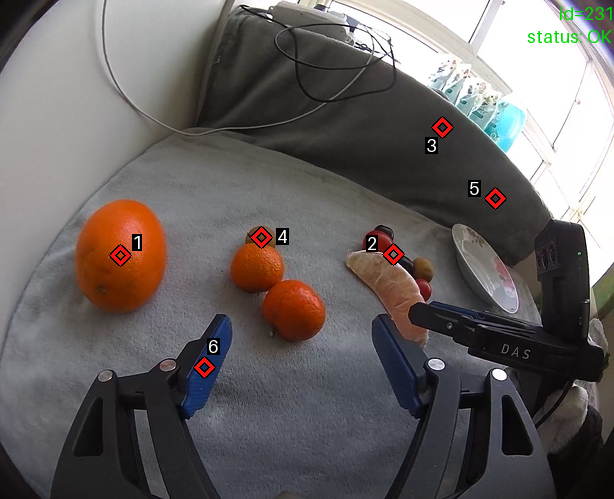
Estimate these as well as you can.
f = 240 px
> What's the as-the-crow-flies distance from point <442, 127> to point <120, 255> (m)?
0.417 m
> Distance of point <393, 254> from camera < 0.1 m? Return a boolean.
False
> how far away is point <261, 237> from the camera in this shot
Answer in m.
0.178 m
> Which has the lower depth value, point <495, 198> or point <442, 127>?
Point <442, 127>
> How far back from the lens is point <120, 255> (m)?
0.093 m
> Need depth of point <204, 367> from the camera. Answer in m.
0.080 m
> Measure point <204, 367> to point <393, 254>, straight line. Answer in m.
0.232 m
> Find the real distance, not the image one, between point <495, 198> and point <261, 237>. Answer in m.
0.461 m
